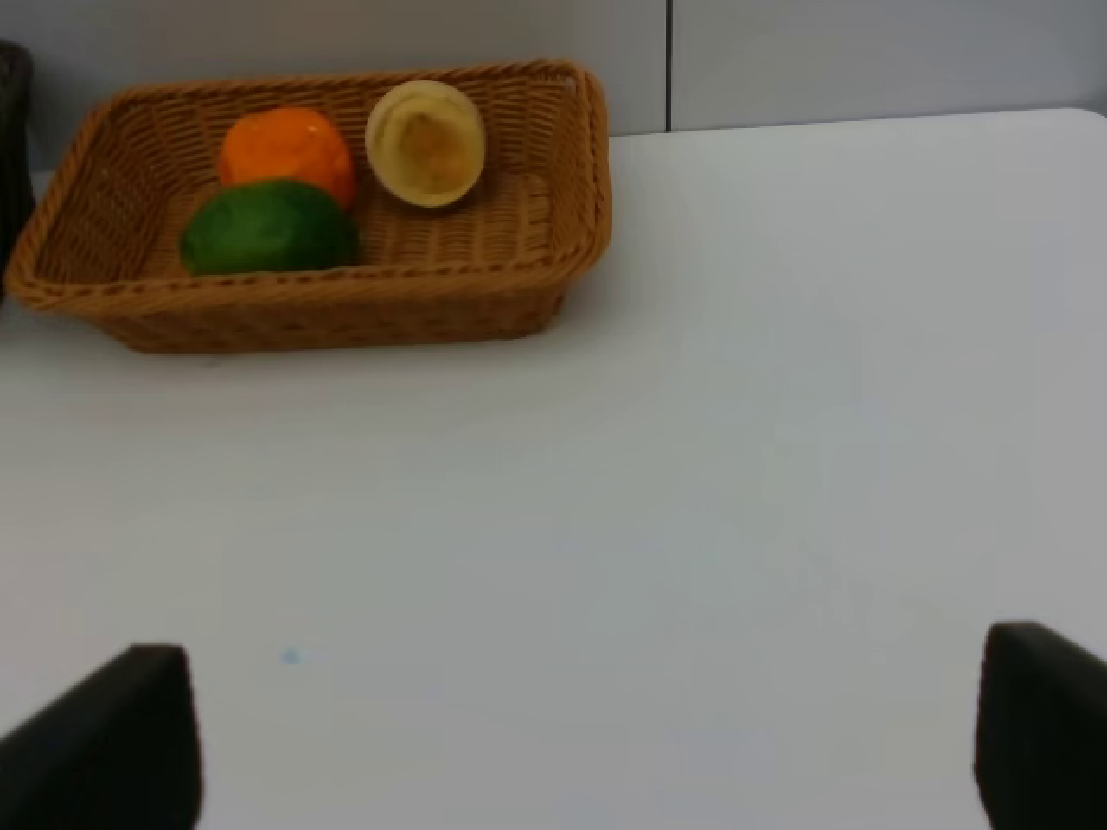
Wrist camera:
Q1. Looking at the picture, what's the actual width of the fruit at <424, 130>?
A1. Best guess: 0.064 meters.

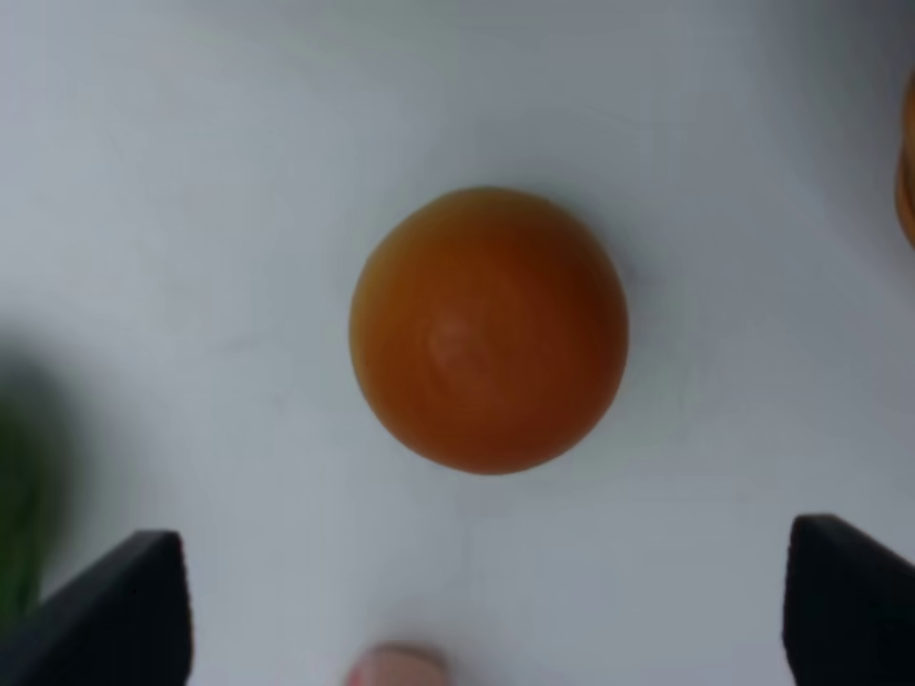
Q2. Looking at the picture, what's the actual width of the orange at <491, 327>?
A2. Best guess: 0.063 meters.

